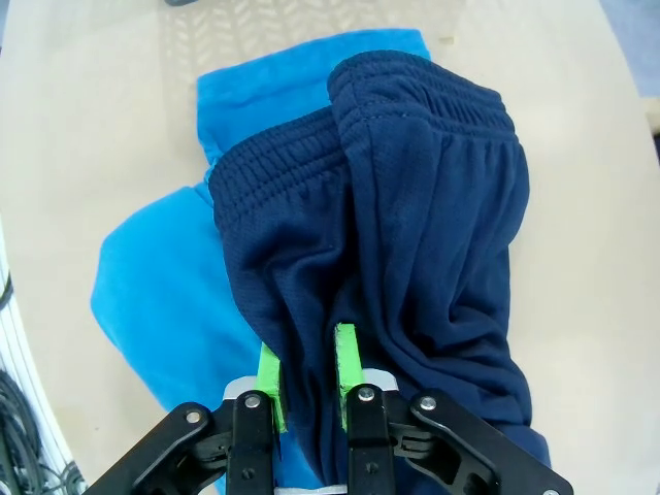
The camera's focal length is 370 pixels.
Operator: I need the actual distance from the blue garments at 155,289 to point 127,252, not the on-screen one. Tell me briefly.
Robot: Close to 2.9 cm.
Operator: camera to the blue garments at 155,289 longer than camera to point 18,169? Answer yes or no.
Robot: No
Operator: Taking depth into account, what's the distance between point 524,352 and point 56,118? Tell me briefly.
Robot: roughly 42.1 cm
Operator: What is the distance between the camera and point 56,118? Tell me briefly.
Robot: Maybe 24.2 cm.
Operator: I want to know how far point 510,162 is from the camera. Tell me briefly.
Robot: 16.6 cm from the camera.
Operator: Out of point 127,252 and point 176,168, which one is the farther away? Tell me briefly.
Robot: I'd go with point 176,168.
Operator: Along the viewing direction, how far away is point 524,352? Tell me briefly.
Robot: It's roughly 24.7 cm from the lens.
